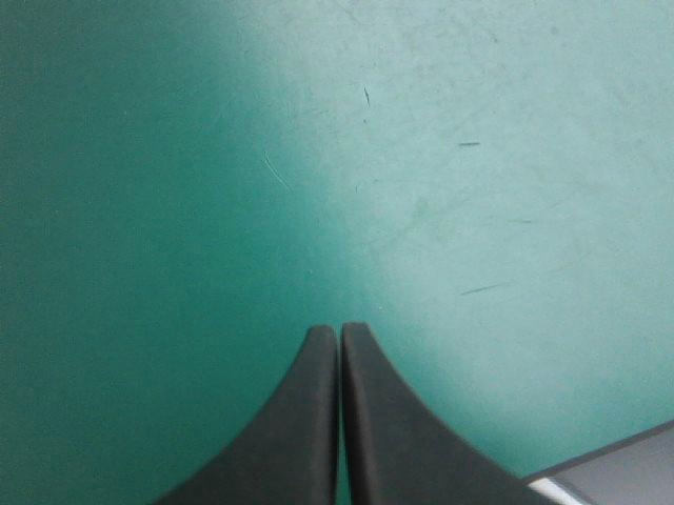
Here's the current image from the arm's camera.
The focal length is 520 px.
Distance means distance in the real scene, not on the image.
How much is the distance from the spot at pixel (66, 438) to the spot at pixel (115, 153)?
12.0cm
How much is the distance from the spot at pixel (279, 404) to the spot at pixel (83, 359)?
16.2cm
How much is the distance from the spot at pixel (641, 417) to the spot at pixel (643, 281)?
4.8cm
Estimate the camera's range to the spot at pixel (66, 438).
20.7cm
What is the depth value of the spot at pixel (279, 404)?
8.4cm
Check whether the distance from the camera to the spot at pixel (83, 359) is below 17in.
yes
